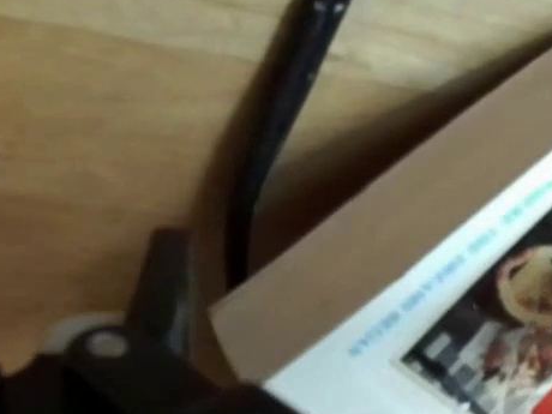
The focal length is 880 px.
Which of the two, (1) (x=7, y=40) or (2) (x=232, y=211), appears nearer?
(1) (x=7, y=40)

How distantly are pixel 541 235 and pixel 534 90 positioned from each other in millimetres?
26

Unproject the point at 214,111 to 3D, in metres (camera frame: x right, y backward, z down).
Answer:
(-0.012, -0.163, -0.018)

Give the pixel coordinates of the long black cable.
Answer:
(327, 10)

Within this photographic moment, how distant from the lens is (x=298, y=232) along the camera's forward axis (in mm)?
190

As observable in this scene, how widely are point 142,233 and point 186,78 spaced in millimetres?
42

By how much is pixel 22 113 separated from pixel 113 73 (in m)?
0.02

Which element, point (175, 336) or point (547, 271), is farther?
point (547, 271)

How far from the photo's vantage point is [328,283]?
156mm

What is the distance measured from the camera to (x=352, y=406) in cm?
16.1

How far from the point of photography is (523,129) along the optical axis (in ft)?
0.51

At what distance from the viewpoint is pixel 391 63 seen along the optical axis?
160mm

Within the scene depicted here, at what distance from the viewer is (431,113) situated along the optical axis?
0.17 metres

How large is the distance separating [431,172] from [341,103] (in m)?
0.02

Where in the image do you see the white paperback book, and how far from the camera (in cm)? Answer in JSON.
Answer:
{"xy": [509, 275], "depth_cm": 16.0}

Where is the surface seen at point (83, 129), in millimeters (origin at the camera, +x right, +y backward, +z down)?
(-36, -163, -15)

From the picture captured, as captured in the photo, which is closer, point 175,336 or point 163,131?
point 175,336

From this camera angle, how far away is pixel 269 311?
0.16m

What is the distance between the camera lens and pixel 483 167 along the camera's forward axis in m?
0.15
